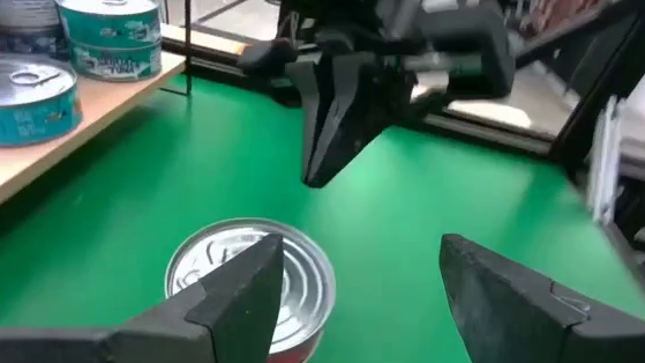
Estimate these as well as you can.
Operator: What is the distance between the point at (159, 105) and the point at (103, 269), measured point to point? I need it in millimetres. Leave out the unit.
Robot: 237
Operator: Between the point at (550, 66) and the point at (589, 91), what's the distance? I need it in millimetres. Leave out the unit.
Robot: 3647
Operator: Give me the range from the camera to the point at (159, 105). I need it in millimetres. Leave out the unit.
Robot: 433
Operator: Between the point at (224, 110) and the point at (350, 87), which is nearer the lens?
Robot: point at (350, 87)
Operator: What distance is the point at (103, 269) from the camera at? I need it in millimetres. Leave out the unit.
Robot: 251
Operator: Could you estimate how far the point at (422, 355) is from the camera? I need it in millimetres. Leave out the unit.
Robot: 244
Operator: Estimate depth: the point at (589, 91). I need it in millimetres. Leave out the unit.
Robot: 456
